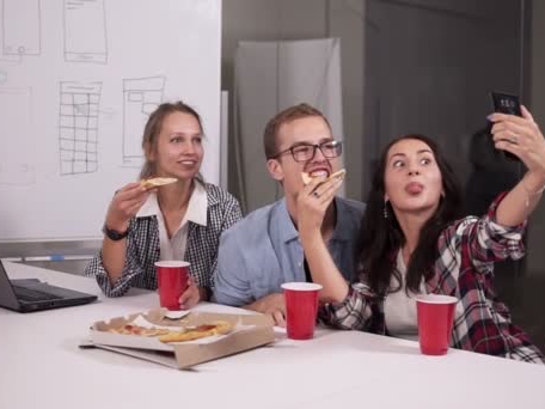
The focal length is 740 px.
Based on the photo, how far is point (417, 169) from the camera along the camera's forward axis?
199 cm

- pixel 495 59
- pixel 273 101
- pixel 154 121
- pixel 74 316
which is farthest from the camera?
pixel 273 101

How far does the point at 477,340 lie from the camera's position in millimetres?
1852

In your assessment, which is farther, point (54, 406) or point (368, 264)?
point (368, 264)

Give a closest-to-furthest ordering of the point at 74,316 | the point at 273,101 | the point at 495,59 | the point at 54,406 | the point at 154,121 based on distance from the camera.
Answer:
the point at 54,406, the point at 74,316, the point at 154,121, the point at 495,59, the point at 273,101

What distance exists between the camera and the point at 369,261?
6.56ft

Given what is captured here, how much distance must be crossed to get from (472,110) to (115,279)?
1.97 meters

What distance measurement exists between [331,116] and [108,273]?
201 cm

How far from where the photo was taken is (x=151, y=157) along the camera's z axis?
2.78 metres

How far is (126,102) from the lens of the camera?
10.7 feet

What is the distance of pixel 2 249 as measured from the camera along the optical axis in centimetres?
314

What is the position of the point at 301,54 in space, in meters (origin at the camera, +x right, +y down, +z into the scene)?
(0.16, -0.83, 4.09)

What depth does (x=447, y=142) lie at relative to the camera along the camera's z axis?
11.6 ft

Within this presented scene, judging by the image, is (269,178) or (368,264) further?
(269,178)

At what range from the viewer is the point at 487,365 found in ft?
4.83

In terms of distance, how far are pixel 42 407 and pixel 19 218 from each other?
2.04m

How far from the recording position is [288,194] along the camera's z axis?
88.5 inches

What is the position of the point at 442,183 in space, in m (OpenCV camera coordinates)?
(0.47, -0.06, 2.04)

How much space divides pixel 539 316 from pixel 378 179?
1537 millimetres

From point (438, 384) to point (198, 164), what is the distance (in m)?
1.44

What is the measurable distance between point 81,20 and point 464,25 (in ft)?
5.68

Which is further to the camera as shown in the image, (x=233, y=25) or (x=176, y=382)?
(x=233, y=25)

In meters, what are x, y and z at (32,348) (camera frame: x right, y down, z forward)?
(-0.52, 0.31, 1.62)
